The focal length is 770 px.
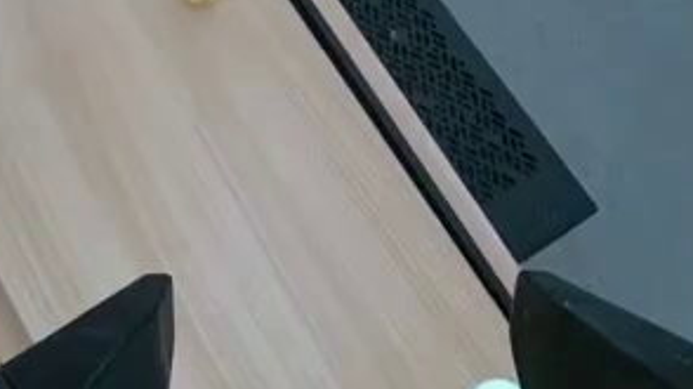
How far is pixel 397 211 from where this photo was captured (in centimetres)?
39.2

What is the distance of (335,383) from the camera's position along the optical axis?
352 mm

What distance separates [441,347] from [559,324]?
0.286 m

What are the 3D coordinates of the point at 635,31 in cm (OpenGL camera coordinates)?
(61.6, 35.1, -169.8)

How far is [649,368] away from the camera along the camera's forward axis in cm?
7.7

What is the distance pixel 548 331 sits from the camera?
3.77 inches

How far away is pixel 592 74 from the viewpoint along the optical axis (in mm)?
1625

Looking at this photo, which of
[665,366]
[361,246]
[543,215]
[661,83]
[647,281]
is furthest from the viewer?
[661,83]

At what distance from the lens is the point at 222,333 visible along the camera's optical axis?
34.7 cm

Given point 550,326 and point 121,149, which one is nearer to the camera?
point 550,326

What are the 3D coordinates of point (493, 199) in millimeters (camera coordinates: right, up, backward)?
(145, -4, -783)

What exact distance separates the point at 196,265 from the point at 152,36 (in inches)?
4.91

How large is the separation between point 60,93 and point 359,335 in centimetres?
18.7

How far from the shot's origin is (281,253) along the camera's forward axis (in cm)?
36.8

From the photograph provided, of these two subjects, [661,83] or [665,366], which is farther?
[661,83]

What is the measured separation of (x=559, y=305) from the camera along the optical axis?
0.094 m

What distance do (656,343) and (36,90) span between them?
0.342 m

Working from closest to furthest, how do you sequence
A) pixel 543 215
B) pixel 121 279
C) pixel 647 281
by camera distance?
pixel 121 279 < pixel 543 215 < pixel 647 281

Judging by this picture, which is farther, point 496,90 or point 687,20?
point 687,20

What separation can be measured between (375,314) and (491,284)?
0.074m

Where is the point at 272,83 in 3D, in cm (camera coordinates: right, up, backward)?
(-4.0, 5.8, -39.9)

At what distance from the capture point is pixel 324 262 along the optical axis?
37.1 cm

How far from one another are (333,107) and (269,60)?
42 millimetres
